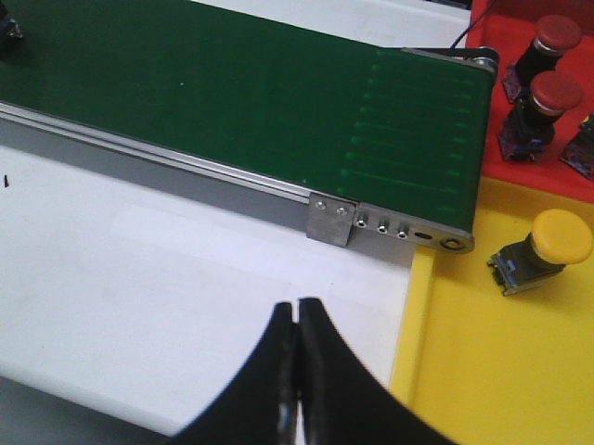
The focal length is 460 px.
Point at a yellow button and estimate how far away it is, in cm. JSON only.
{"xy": [561, 236], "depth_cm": 29.2}
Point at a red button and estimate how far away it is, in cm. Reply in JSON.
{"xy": [558, 31], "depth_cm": 38.2}
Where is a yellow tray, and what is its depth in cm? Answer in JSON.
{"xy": [494, 368], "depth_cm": 32.6}
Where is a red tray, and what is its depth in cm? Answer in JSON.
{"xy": [506, 30], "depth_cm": 49.5}
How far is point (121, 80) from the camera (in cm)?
35.5
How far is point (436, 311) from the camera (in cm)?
34.5
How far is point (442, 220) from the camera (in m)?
0.30
